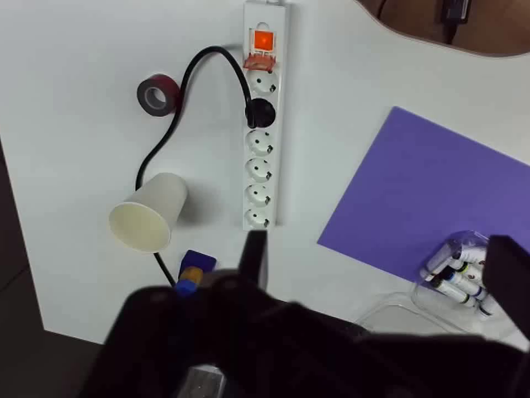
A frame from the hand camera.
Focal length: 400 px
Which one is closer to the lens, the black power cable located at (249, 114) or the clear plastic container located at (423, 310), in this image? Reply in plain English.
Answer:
Going with the black power cable.
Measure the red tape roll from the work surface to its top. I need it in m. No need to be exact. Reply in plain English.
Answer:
I'd say 0.03m.
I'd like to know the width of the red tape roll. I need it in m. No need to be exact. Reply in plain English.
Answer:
My estimate is 0.06m.
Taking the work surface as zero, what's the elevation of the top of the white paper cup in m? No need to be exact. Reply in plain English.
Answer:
It reaches 0.11m.
